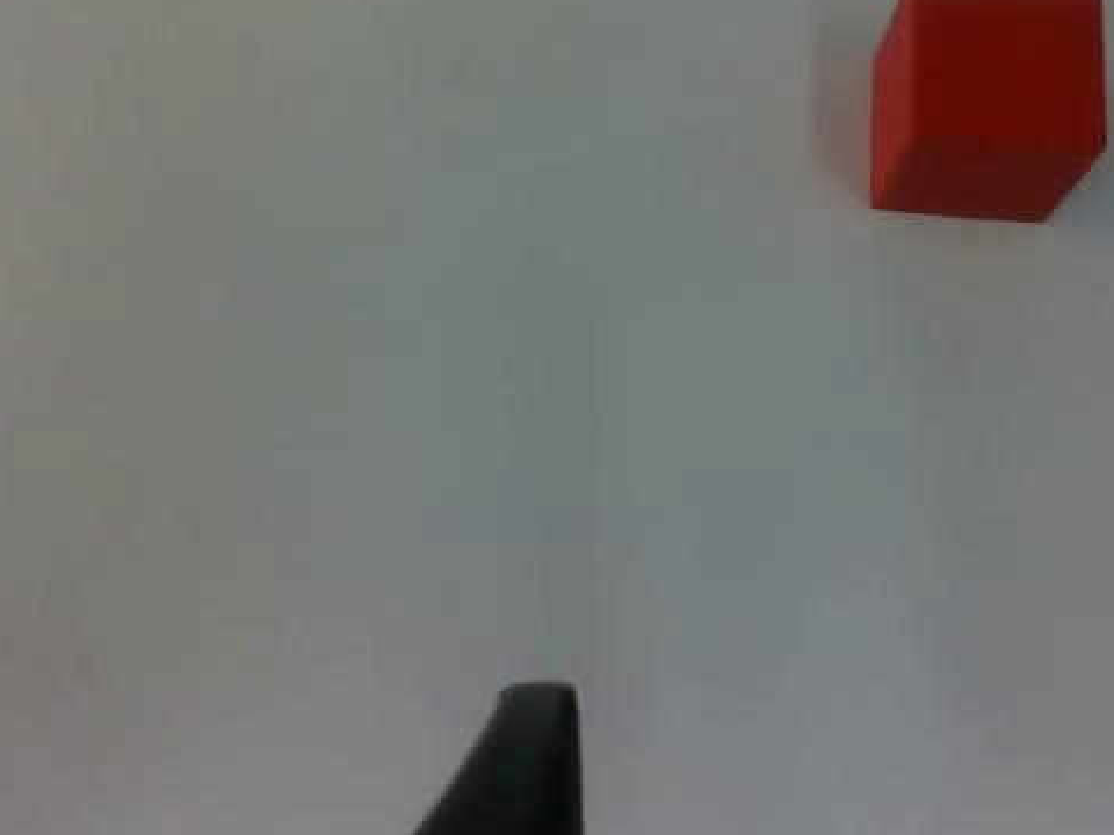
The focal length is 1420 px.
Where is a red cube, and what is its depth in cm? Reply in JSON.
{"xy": [987, 84], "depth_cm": 35.2}
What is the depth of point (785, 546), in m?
0.364
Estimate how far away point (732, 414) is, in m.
0.374
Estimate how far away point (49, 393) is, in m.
0.366
